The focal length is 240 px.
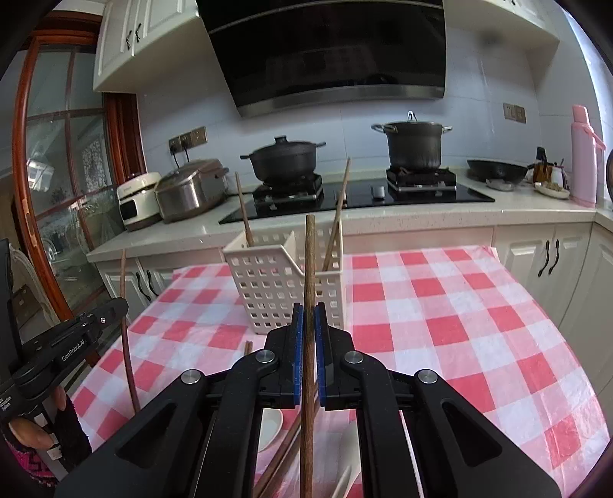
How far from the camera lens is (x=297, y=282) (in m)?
0.294

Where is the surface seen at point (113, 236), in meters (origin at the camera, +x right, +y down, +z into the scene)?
(-1.260, -0.110, 1.150)

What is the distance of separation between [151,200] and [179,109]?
0.552 meters

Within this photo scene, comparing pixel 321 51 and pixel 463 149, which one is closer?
pixel 321 51

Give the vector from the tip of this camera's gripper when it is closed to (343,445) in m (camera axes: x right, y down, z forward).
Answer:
(0.033, 0.150, 0.043)

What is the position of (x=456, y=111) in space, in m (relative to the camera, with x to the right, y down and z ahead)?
(0.711, -0.678, 0.811)

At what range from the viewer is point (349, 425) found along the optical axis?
19.1cm

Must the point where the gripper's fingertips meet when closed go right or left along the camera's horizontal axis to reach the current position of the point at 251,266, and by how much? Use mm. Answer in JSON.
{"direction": "left", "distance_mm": 73}

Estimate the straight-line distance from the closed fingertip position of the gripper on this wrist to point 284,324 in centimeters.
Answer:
21.5

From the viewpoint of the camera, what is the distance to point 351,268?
1.640 ft

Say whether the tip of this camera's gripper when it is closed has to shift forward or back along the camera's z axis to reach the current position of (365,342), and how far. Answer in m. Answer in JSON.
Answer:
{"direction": "forward", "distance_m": 0.175}

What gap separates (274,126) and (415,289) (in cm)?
95.4

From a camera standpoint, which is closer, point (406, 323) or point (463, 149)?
point (406, 323)

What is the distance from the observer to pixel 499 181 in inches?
24.99

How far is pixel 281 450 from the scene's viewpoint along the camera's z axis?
0.568ft

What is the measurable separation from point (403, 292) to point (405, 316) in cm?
6.4

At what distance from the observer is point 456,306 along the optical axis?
326 mm

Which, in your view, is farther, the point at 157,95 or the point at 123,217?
the point at 157,95

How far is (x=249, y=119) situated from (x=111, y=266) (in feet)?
3.025

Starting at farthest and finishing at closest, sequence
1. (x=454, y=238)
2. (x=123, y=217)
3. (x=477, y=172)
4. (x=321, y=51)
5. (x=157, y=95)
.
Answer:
(x=157, y=95), (x=123, y=217), (x=477, y=172), (x=321, y=51), (x=454, y=238)

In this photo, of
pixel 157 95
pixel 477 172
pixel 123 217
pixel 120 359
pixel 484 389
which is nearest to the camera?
pixel 484 389

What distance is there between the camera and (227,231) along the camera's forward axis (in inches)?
22.50

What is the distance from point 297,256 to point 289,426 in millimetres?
241

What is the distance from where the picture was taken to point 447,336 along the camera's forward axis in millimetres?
276

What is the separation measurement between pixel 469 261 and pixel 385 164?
2.309 ft

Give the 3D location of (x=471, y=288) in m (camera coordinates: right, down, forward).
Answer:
(0.298, 0.064, 0.355)

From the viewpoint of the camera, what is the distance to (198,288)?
51.9 centimetres
